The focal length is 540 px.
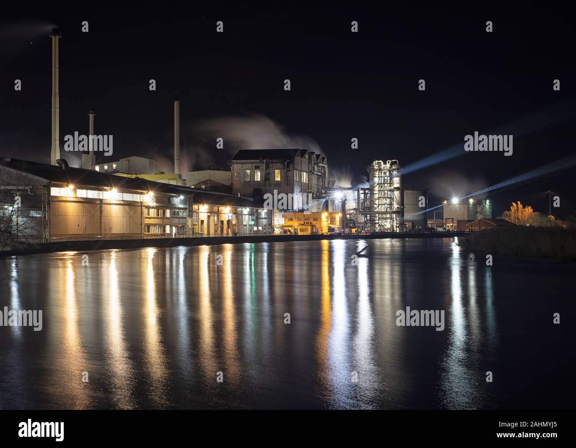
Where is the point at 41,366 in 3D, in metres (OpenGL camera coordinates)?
(-3.18, -1.84, -7.02)

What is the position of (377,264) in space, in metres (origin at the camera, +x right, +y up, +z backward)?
(4.25, -1.91, -25.83)

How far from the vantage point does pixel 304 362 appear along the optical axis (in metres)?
7.20

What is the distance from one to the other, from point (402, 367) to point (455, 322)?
3691 mm

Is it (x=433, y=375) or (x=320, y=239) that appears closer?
(x=433, y=375)

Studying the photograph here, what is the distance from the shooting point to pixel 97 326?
9727mm

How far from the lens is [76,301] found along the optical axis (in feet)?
42.2

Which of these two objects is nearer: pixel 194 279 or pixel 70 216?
pixel 194 279

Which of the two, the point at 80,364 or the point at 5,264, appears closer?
the point at 80,364

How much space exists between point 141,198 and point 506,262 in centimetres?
4373

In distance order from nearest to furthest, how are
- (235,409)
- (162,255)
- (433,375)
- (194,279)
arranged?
1. (235,409)
2. (433,375)
3. (194,279)
4. (162,255)

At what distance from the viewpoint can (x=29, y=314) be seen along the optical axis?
10945 mm

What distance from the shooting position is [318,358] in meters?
7.39

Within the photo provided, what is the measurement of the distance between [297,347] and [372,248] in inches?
1386

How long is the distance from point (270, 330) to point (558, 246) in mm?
23664

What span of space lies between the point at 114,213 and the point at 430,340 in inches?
1989

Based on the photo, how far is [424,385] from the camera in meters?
6.13

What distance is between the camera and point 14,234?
36150mm

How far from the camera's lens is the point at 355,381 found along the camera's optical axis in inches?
248

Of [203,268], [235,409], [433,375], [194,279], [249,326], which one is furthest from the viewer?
[203,268]

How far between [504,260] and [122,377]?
24.5 meters

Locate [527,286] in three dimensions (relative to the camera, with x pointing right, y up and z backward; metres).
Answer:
(7.12, -1.86, -16.13)

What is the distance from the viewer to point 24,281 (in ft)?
57.5
